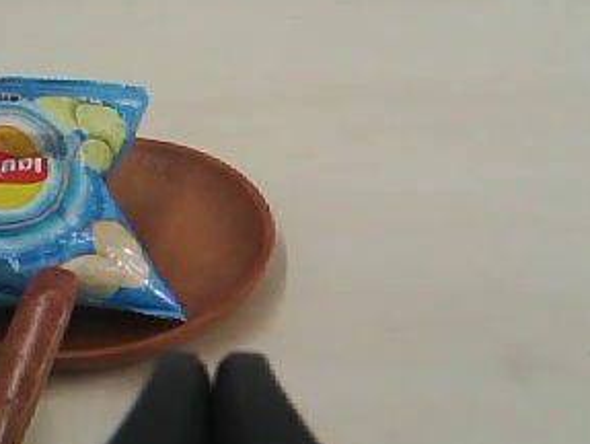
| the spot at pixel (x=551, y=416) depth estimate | 36.9 centimetres |
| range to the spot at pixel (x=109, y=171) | 39.4 centimetres |
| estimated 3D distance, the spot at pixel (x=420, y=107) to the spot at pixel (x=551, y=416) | 22.0 centimetres |
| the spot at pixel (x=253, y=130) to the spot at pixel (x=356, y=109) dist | 5.9 centimetres |
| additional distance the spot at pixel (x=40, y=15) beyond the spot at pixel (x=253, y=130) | 10.2 centimetres |
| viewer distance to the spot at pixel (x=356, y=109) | 54.1 centimetres |
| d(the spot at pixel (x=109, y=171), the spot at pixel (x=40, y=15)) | 26.7 centimetres |
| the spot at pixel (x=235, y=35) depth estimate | 61.0 centimetres |
